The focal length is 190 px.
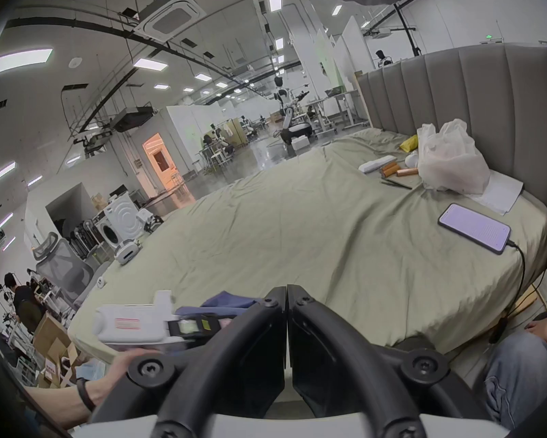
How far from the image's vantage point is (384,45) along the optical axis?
4.61 metres

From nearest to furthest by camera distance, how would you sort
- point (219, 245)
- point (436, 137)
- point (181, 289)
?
point (436, 137) → point (181, 289) → point (219, 245)

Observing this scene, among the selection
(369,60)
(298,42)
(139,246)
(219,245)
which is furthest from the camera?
(298,42)

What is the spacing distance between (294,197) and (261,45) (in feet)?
27.13

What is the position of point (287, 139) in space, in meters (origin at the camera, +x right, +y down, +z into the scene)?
(0.294, -1.756, 4.021)

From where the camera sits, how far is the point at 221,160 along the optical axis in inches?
235.90

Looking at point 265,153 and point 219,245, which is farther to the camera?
point 265,153

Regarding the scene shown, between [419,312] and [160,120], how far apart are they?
8.29 meters

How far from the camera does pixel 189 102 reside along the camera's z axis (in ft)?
21.16

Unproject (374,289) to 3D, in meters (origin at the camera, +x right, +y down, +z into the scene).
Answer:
(0.169, 0.123, 0.288)

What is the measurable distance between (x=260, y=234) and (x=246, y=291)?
0.21 metres

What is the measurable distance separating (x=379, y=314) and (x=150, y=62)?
5592mm

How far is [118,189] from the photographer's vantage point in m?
6.18

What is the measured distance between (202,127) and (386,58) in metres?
6.75

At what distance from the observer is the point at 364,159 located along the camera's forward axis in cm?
70.3

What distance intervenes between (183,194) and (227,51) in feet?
20.07

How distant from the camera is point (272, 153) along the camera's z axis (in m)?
4.24

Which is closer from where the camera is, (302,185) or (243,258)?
(243,258)

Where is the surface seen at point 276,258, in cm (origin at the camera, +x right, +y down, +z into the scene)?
(0.6, 9.8, 46.9)

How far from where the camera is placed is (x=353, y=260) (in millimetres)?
360

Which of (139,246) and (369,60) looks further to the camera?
(369,60)

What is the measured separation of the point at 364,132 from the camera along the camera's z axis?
100.1 centimetres

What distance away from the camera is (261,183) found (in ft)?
3.31
